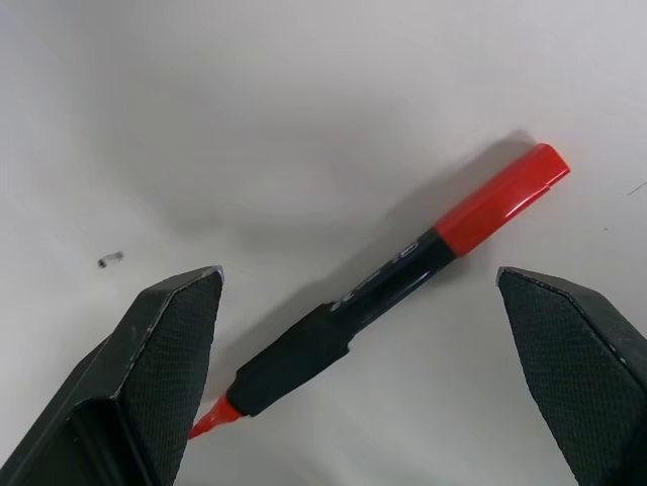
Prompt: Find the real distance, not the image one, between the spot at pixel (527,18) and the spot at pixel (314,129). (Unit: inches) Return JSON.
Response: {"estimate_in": 2.1}

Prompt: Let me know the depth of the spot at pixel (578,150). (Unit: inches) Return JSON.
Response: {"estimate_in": 3.7}

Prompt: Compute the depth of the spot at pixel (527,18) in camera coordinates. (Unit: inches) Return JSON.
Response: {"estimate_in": 3.5}

